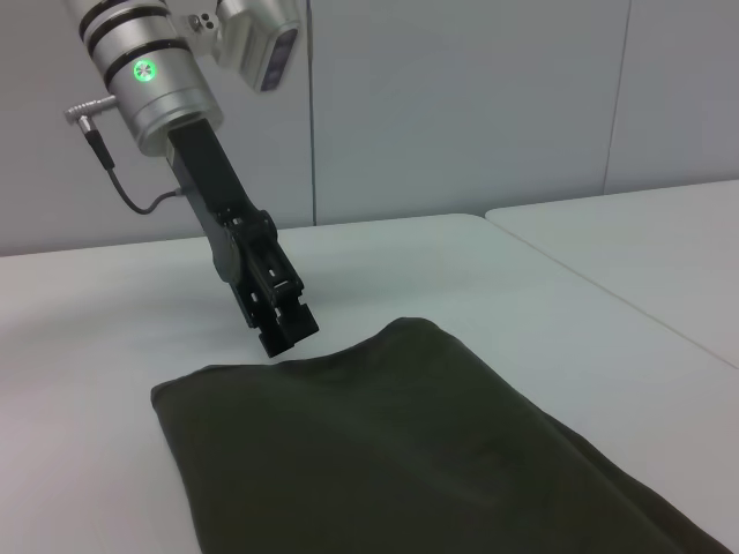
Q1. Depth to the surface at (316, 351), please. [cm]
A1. I'd say 52 cm.

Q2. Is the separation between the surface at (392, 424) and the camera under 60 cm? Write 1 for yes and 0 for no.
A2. 1

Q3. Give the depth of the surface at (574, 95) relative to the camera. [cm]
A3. 85 cm from the camera.

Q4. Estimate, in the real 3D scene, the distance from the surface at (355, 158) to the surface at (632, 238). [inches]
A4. I'd say 12 in.

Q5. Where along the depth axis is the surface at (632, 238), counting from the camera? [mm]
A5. Roughly 757 mm.

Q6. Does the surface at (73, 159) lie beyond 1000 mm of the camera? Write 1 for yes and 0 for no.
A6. 0

